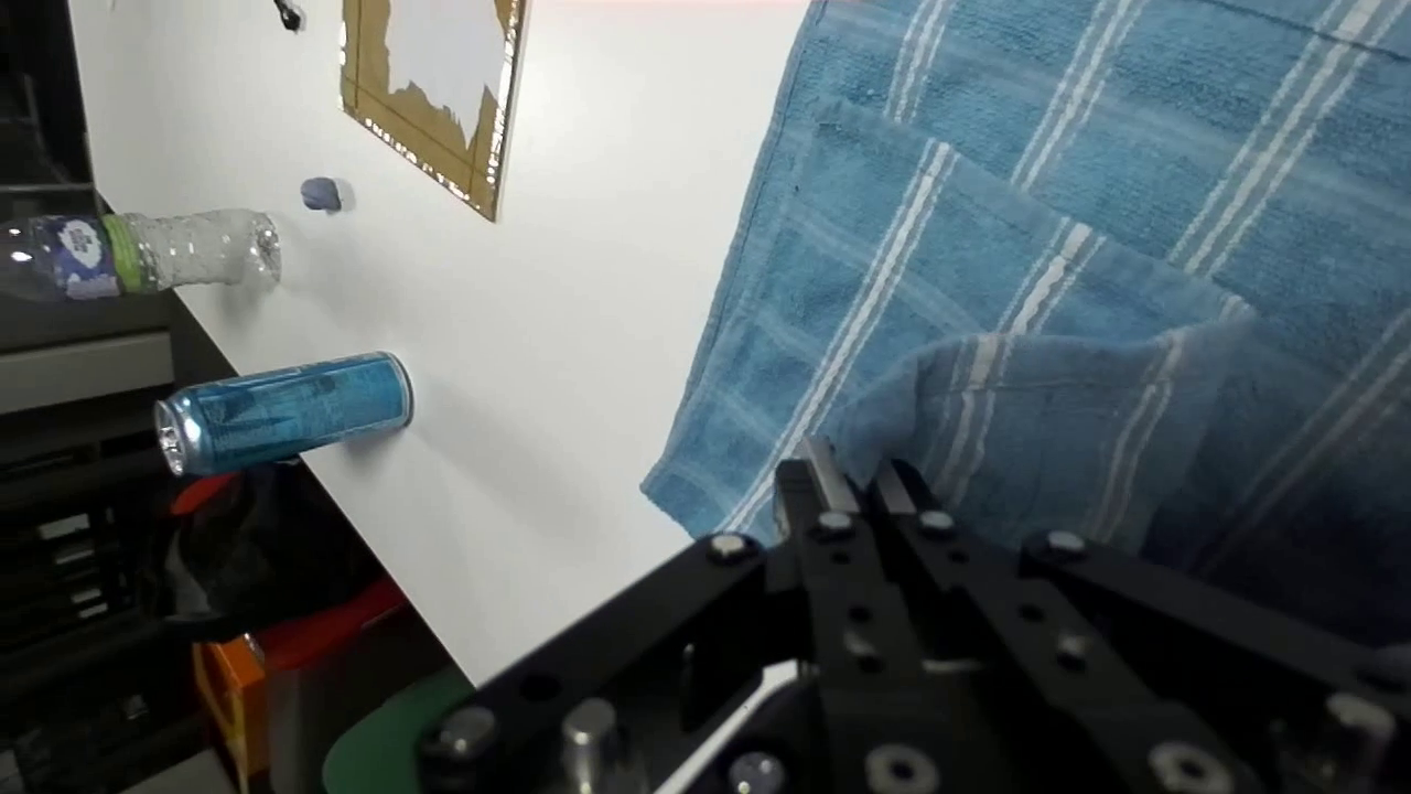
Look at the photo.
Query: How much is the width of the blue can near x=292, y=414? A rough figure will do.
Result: 7 cm
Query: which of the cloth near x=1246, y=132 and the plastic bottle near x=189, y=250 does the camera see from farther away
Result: The plastic bottle
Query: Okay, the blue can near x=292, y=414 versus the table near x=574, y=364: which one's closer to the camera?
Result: The table
